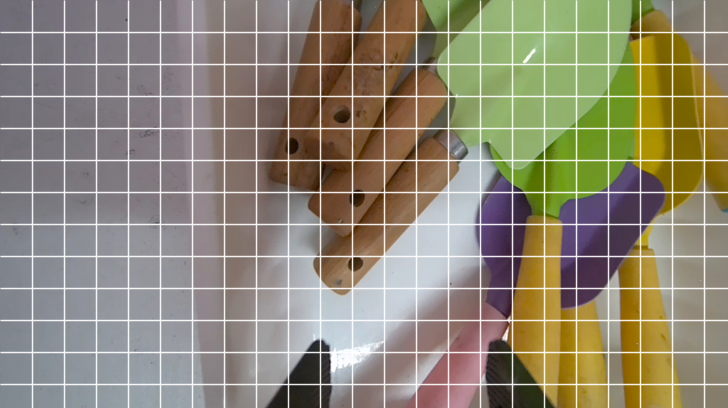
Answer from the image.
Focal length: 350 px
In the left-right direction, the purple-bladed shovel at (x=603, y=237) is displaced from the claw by 10.2 cm right.
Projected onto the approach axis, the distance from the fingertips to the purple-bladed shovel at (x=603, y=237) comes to 8.3 cm.
